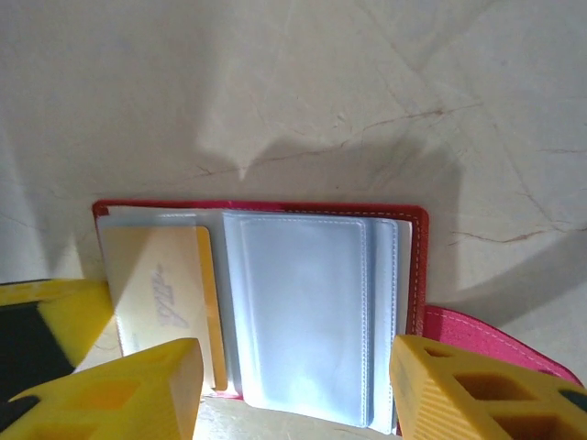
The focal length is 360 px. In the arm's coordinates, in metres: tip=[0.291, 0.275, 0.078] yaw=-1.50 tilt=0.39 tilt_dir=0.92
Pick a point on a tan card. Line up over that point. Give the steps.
Tan card: pixel (160, 293)
Where the gripper would land: (334, 282)
Error right in the image ≈ -0.084 m
Error up in the image ≈ -0.015 m
Image right, in the arm's axes = (cos(yaw), sin(yaw)) = (cos(-1.50), sin(-1.50)) = (0.071, -0.997)
Image up, in the arm's axes = (-sin(yaw), cos(yaw)) = (0.997, 0.071)
Move = error right · image right + error up · image up = -0.084 · (0.071, -0.997) + (-0.015) · (0.997, 0.071) = (-0.021, 0.083) m
Target = tip + move = (0.291, 0.275) + (-0.021, 0.083) = (0.270, 0.358) m
Length of the move = √((-0.021)² + 0.083²) = 0.086 m
Lined up before the move (within 0.02 m)? 0.086 ≥ 0.02, so no
